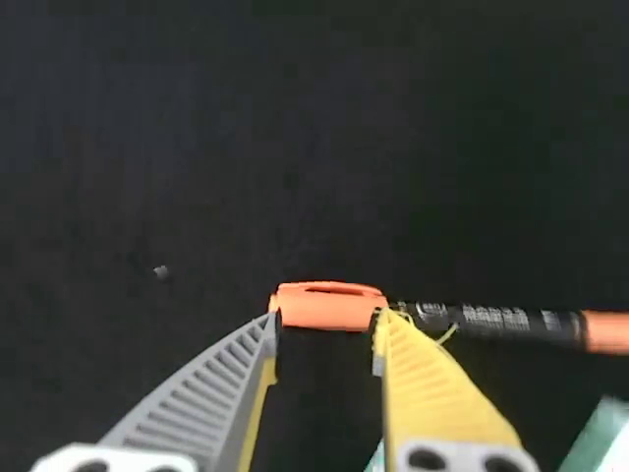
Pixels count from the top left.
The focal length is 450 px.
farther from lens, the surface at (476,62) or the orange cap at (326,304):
The surface at (476,62).
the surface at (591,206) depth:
19.1 cm.
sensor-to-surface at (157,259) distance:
17.5 cm.
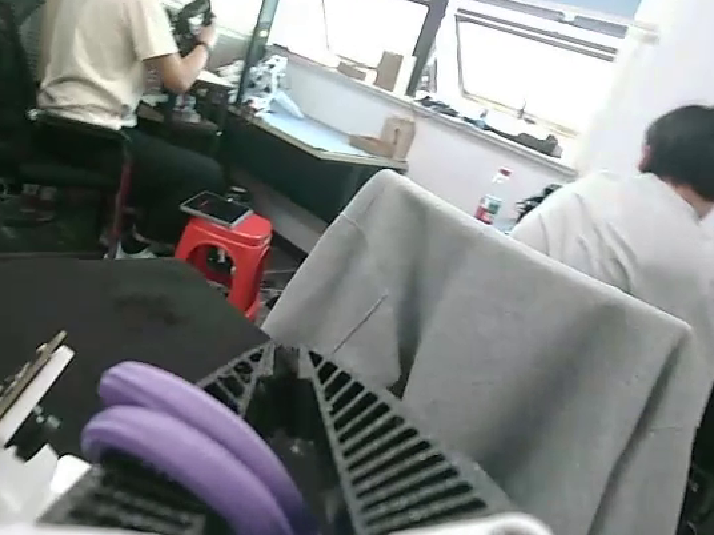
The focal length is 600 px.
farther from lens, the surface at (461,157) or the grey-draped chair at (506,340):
The surface at (461,157).
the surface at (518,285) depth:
76.4 cm.
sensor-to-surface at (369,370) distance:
89.4 cm.
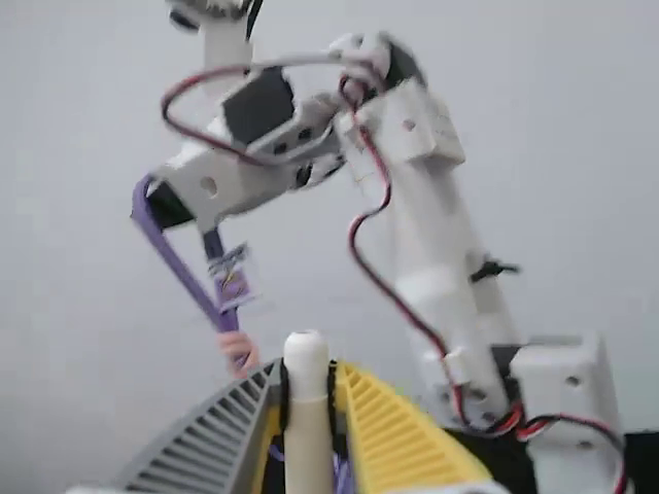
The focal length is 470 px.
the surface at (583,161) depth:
67.0 cm.
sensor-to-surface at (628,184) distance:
65.1 cm.
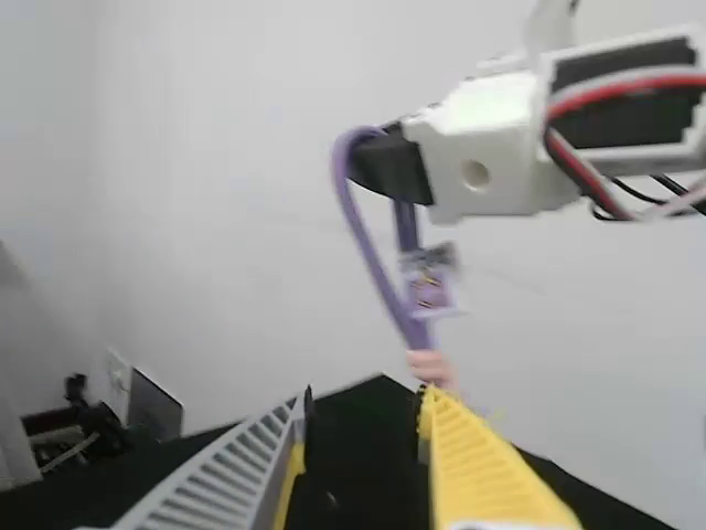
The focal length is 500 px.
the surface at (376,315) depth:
91.5 cm.
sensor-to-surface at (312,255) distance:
101.9 cm.
